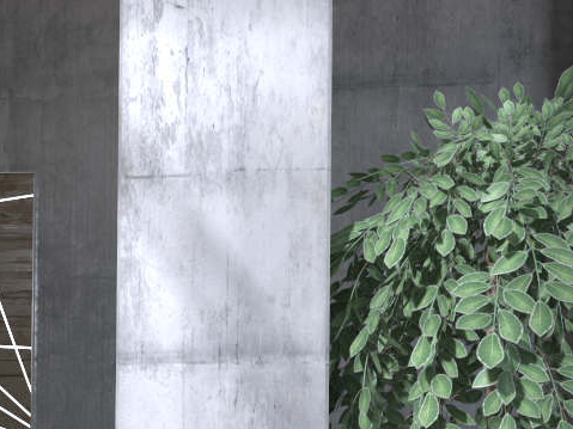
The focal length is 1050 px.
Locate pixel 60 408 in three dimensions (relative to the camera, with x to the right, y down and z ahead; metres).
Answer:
(-1.17, 0.99, 5.33)

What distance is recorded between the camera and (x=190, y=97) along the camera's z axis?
209 cm

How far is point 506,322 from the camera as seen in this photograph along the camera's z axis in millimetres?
1852

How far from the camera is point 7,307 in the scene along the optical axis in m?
5.42

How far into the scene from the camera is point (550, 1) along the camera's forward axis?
18.7 ft

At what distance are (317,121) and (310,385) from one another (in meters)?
0.50

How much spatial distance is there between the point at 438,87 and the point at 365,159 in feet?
1.65

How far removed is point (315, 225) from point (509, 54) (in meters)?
3.85

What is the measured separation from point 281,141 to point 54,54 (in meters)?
3.91

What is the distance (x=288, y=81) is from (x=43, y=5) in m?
4.00

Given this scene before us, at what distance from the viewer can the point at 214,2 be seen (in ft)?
6.96

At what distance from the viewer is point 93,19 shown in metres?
5.75

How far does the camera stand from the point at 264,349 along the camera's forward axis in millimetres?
1984

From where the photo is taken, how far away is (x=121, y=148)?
6.79 feet

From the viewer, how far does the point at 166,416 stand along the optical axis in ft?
6.43

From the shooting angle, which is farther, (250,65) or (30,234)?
(30,234)

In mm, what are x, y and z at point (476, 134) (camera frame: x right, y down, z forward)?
(344, -139, 2045)

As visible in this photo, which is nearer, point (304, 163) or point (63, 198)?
point (304, 163)

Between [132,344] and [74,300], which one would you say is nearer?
[132,344]

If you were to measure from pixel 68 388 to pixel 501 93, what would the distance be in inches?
144

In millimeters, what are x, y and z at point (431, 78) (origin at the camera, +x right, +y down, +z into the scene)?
(714, -661, 5636)
